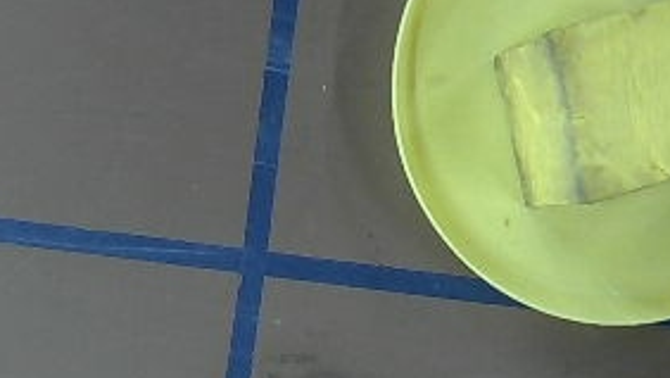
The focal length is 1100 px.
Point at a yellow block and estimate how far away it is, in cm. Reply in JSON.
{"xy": [614, 96], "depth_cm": 38.1}
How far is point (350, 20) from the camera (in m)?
0.43
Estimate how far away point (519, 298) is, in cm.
42.7
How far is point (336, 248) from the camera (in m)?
0.44
